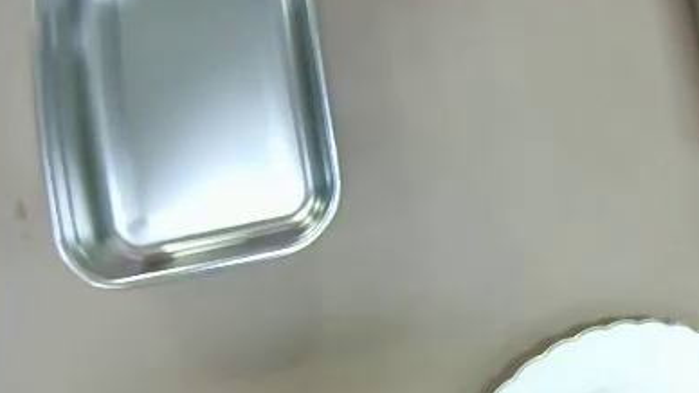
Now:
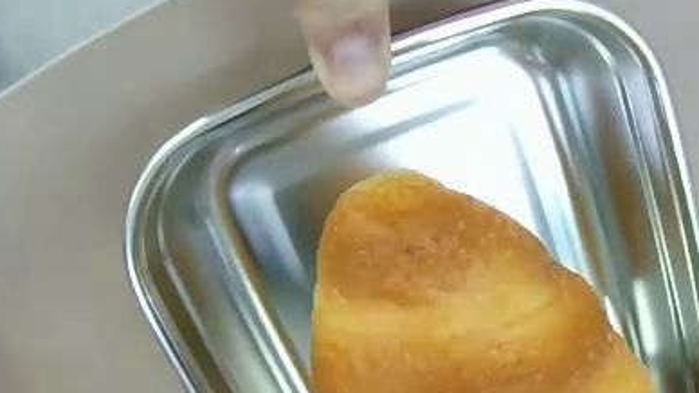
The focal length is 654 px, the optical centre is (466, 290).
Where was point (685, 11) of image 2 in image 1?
out of view
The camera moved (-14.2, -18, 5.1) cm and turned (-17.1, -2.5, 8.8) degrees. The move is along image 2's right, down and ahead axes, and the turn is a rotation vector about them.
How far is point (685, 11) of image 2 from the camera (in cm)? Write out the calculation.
Match in image 1: out of view, so can't triangulate
Depth ~ 18.9 cm
